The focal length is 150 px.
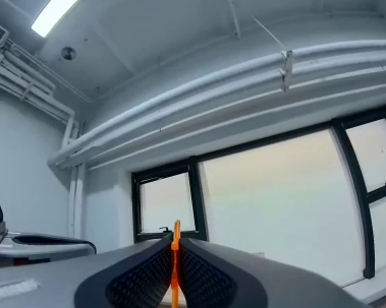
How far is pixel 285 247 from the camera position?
1184 millimetres

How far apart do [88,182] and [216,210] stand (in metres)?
1.871

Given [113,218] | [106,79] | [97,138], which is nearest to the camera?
[97,138]

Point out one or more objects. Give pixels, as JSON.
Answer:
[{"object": "star stick", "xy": [173, 306]}]

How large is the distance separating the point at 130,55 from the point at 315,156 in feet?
8.305

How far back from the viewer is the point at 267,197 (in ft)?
4.603

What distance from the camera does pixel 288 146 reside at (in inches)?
58.09

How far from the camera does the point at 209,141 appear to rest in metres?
1.479

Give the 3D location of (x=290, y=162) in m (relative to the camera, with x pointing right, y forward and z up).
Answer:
(0.985, 1.425, -0.069)

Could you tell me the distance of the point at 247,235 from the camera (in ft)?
4.427

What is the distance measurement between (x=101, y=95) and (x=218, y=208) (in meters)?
2.588

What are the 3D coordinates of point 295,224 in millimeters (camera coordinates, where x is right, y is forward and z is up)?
(977, 1223, -638)

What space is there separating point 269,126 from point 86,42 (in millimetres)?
2412

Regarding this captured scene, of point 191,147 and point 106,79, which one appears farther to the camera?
point 106,79

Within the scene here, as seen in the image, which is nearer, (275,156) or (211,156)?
(275,156)

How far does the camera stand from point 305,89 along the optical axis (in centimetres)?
123.2

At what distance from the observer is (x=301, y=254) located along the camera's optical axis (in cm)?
110.3

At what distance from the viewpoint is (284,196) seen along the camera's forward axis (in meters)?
1.345
